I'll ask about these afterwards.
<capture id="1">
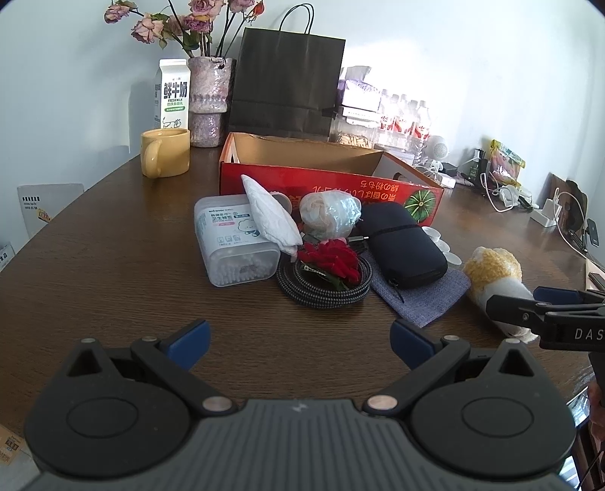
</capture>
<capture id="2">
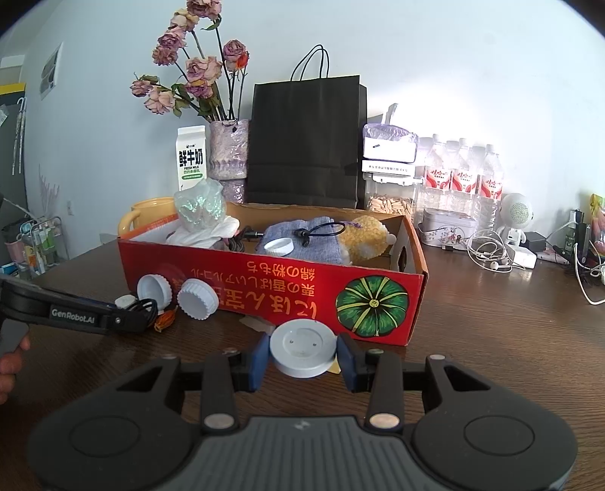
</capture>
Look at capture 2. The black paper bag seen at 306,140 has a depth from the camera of 0.546 m.
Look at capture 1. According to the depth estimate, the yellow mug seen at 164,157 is 0.429 m from the camera.
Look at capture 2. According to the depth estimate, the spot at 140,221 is 0.442 m from the camera.
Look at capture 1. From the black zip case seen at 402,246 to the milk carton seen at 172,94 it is 0.591 m.
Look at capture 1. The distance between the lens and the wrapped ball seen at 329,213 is 0.296 m.
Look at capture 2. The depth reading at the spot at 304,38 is 0.528 m.
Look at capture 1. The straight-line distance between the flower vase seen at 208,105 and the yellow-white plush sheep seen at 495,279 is 0.677 m.
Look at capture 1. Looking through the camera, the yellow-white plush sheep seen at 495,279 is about 0.238 m away.
